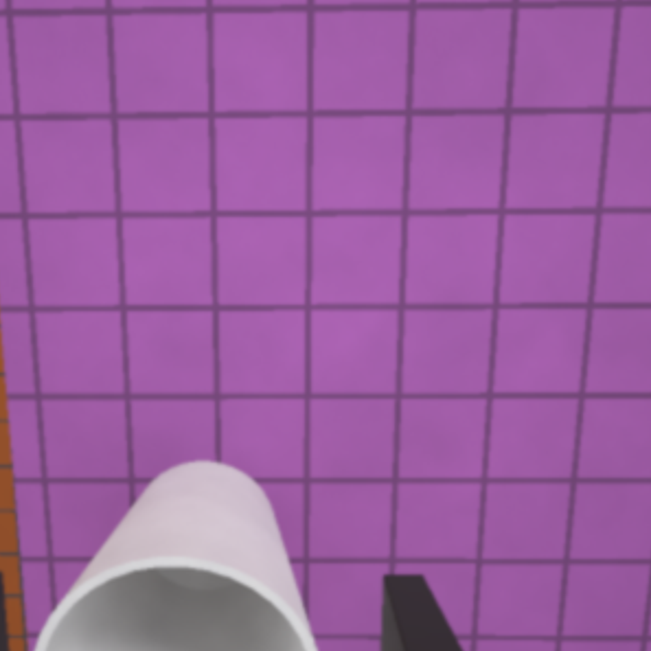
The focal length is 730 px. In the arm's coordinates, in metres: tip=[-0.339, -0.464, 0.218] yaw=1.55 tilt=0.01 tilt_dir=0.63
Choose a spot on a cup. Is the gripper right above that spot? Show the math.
Cup: at (183, 632)
Spot straight below the gripper: (243, 307)
Gap right in the image ≈ -0.025 m
Gap up in the image ≈ -0.134 m
Image right, in the arm's axes = (cos(yaw), sin(yaw)) = (cos(1.55), sin(1.55)) = (0.021, 1.000)
Image up, in the arm's axes = (-sin(yaw), cos(yaw)) = (-1.000, 0.021)
Move = gap right · image right + gap up · image up = -0.025 · (0.021, 1.000) + (-0.134) · (-1.000, 0.021) = (0.133, -0.028) m
Goal = tip + move = (-0.339, -0.464) + (0.133, -0.028) = (-0.206, -0.492) m
Distance to move = √(0.133² + (-0.028)²) = 0.136 m
Lined up (within 0.02 m)? 0.136 ≥ 0.02, so no
